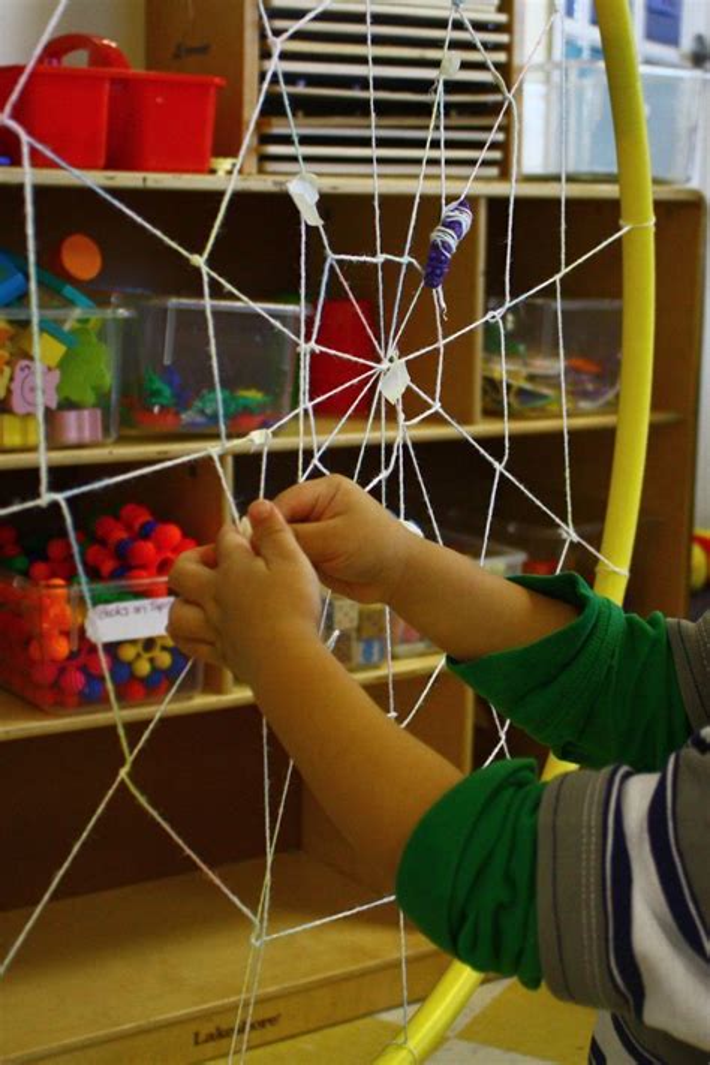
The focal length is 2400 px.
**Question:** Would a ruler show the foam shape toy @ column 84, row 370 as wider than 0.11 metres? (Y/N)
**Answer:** N

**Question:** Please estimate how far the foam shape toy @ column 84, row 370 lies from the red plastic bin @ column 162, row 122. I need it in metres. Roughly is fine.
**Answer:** around 0.4 metres

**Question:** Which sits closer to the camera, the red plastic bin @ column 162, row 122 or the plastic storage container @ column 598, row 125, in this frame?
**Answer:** the red plastic bin

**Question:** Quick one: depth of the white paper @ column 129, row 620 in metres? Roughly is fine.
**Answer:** around 3.4 metres

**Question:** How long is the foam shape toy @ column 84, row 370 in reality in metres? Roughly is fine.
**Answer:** around 0.1 metres

